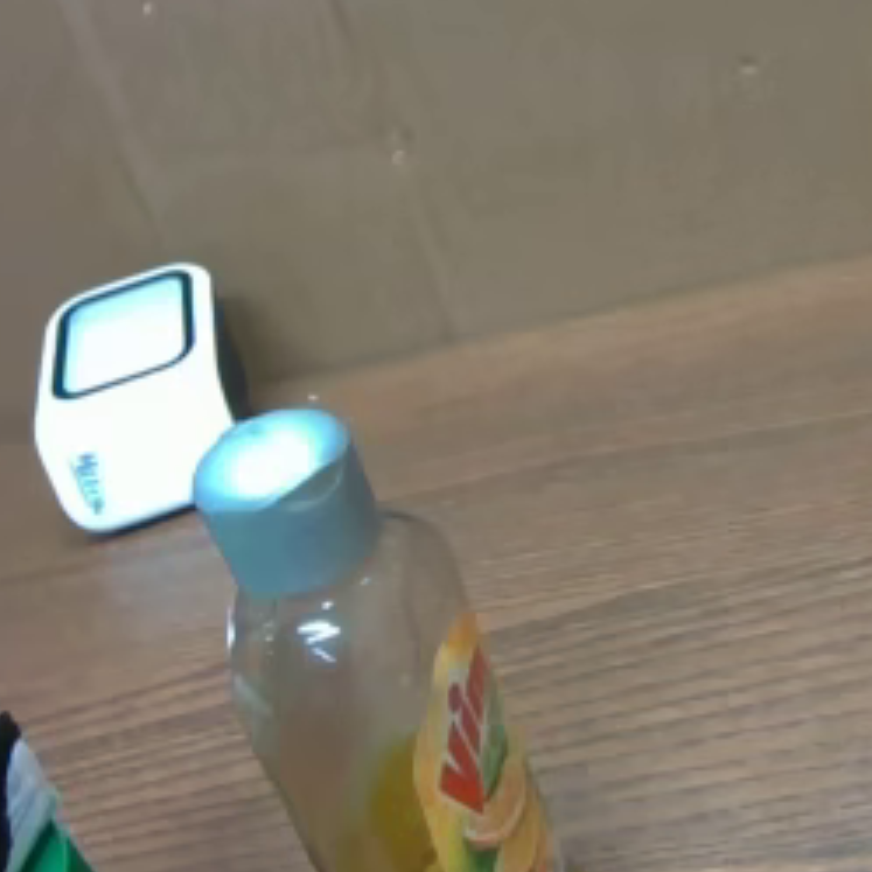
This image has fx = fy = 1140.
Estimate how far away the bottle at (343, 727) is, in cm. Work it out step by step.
True size ≈ 4.8 cm
Opposite edges: (262, 761), (489, 669)
Size in pixels = sqrt((489 - 262)^2 + (761 - 669)^2) = 245 px
Distance = focal length * true size / size in pixels = 1140 * 4.8 / 245 = 22.3 cm
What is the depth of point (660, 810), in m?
0.320
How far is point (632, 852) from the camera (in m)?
0.310
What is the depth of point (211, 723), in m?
0.405
